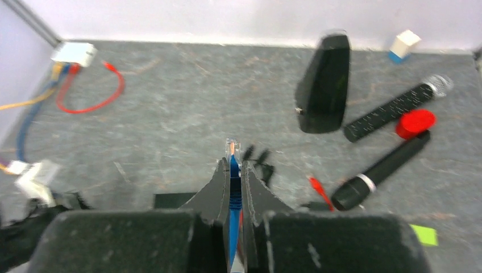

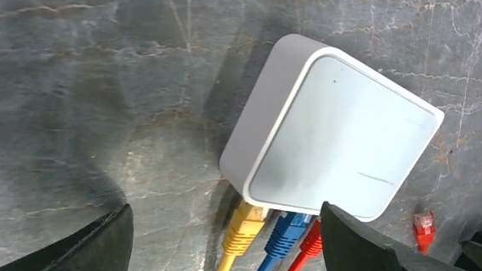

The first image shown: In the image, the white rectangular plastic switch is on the left.
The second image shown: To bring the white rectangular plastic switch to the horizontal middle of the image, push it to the left.
